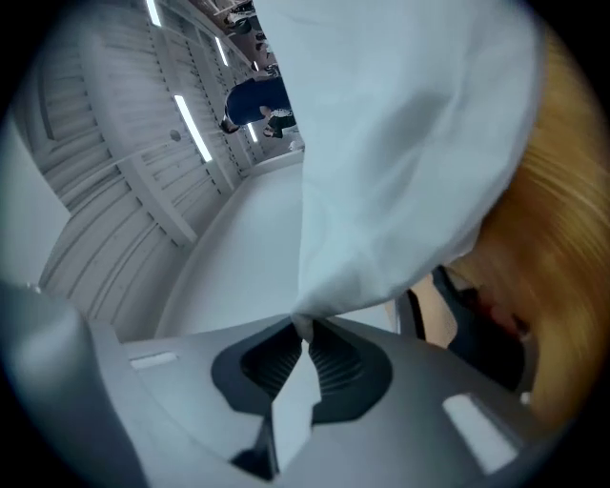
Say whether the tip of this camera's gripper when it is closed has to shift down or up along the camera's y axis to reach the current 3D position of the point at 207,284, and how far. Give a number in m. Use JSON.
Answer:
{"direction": "down", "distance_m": 0.382}

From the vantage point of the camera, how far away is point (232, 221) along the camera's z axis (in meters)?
2.226

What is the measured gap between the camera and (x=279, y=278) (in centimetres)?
119.3

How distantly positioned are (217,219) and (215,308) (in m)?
1.676

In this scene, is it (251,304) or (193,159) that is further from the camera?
(193,159)

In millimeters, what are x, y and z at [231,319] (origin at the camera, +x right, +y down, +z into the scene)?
(-610, 614, 1017)

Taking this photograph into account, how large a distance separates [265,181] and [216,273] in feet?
8.685

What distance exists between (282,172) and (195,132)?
86.48 inches

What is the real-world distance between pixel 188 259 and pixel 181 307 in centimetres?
61.5

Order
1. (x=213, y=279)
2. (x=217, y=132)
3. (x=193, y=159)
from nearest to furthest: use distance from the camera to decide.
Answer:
(x=213, y=279) → (x=193, y=159) → (x=217, y=132)

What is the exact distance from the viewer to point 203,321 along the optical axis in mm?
1042

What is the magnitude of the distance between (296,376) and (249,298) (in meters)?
0.700

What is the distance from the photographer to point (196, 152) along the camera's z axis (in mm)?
2284

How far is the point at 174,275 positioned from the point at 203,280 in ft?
1.445

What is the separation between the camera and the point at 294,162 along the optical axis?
3.861 meters

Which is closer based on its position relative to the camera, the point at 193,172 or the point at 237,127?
the point at 237,127

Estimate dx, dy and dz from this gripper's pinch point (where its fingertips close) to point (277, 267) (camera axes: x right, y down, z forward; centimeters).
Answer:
(-25.0, 15.6, 118.1)

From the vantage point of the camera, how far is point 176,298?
1.242 m

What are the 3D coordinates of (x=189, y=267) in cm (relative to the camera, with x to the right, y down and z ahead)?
(-148.2, 29.1, 152.1)

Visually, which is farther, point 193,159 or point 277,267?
point 193,159

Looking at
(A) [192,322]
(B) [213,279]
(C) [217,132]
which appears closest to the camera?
(A) [192,322]

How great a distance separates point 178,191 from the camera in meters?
1.857

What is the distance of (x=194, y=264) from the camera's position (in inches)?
63.87

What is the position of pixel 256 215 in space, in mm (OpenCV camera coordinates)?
(-750, -437, 2108)

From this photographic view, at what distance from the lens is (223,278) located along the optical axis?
1.361m

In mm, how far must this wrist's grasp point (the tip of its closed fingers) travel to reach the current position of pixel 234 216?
2588
